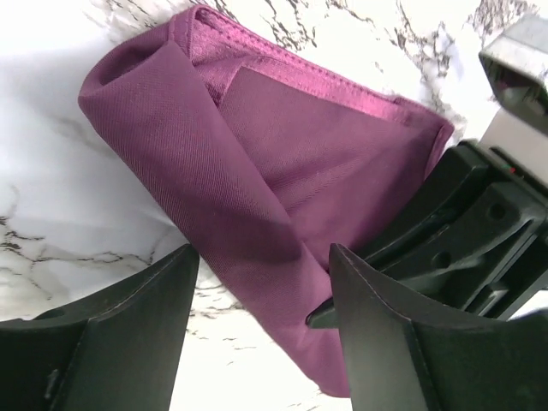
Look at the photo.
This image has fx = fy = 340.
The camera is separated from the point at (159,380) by 10.1cm.
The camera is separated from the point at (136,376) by 8.4cm.
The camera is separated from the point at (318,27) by 13.9cm.
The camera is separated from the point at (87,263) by 12.9cm.
